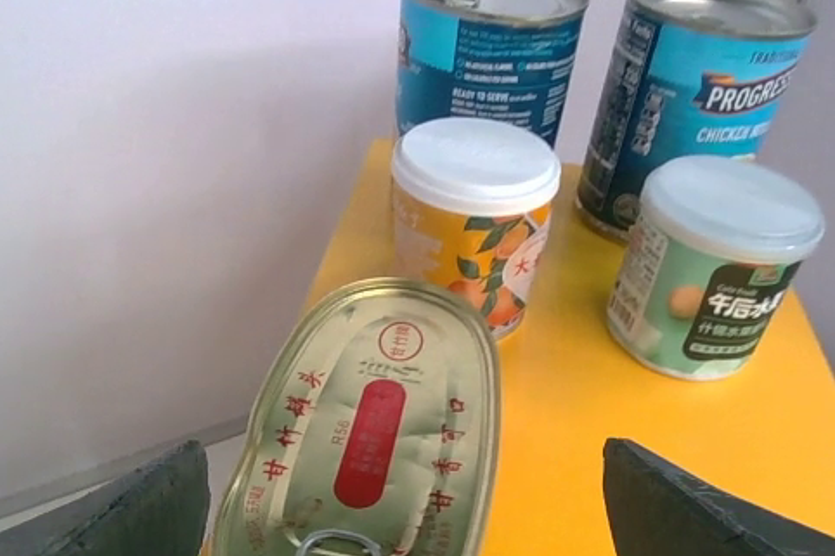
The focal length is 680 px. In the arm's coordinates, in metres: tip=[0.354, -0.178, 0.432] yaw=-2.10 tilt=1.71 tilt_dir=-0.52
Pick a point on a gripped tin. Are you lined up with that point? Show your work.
Gripped tin: pixel (357, 504)
Going straight down, the gripper lands at: (397, 548)
Gap right in the image ~ -0.011 m
Gap up in the image ~ 0.013 m
Image right, in the arm's axes = (cos(yaw), sin(yaw)) = (cos(-2.10), sin(-2.10)) = (-0.505, -0.863)
Image up, in the arm's axes = (-sin(yaw), cos(yaw)) = (0.863, -0.505)
Move = gap right * image right + gap up * image up = -0.011 * (-0.505, -0.863) + 0.013 * (0.863, -0.505) = (0.017, 0.003) m
Goal = tip + move = (0.354, -0.178) + (0.017, 0.003) = (0.371, -0.175) m
Distance to move = sqrt(0.017**2 + 0.003**2) = 0.017 m
Lined up (within 0.02 m)? 0.017 < 0.02, so yes
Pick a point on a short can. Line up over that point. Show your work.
Short can: pixel (726, 227)
Going straight down, the gripper lands at: (397, 548)
Gap right in the image ~ 0.116 m
Gap up in the image ~ 0.117 m
Image right, in the arm's axes = (cos(yaw), sin(yaw)) = (cos(-2.10), sin(-2.10)) = (-0.505, -0.863)
Image up, in the arm's axes = (-sin(yaw), cos(yaw)) = (0.863, -0.505)
Move = gap right * image right + gap up * image up = 0.116 * (-0.505, -0.863) + 0.117 * (0.863, -0.505) = (0.042, -0.159) m
Goal = tip + move = (0.354, -0.178) + (0.042, -0.159) = (0.396, -0.337) m
Distance to move = sqrt(0.042**2 + (-0.159)**2) = 0.164 m
Already lined up (within 0.02 m)? 0.164 >= 0.02, so no
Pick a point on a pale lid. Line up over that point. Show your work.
Pale lid: pixel (465, 165)
Going straight down, the gripper lands at: (397, 548)
Gap right in the image ~ 0.021 m
Gap up in the image ~ 0.144 m
Image right, in the arm's axes = (cos(yaw), sin(yaw)) = (cos(-2.10), sin(-2.10)) = (-0.505, -0.863)
Image up, in the arm's axes = (-sin(yaw), cos(yaw)) = (0.863, -0.505)
Move = gap right * image right + gap up * image up = 0.021 * (-0.505, -0.863) + 0.144 * (0.863, -0.505) = (0.114, -0.091) m
Goal = tip + move = (0.354, -0.178) + (0.114, -0.091) = (0.468, -0.269) m
Distance to move = sqrt(0.114**2 + (-0.091)**2) = 0.146 m
Already lined up (within 0.02 m)? 0.146 >= 0.02, so no
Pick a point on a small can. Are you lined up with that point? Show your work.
Small can: pixel (487, 37)
Going straight down, the gripper lands at: (397, 548)
Gap right in the image ~ 0.031 m
Gap up in the image ~ 0.202 m
Image right, in the arm's axes = (cos(yaw), sin(yaw)) = (cos(-2.10), sin(-2.10)) = (-0.505, -0.863)
Image up, in the arm's axes = (-sin(yaw), cos(yaw)) = (0.863, -0.505)
Move = gap right * image right + gap up * image up = 0.031 * (-0.505, -0.863) + 0.202 * (0.863, -0.505) = (0.159, -0.129) m
Goal = tip + move = (0.354, -0.178) + (0.159, -0.129) = (0.513, -0.307) m
Distance to move = sqrt(0.159**2 + (-0.129)**2) = 0.205 m
Lined up (within 0.02 m)? 0.205 >= 0.02, so no
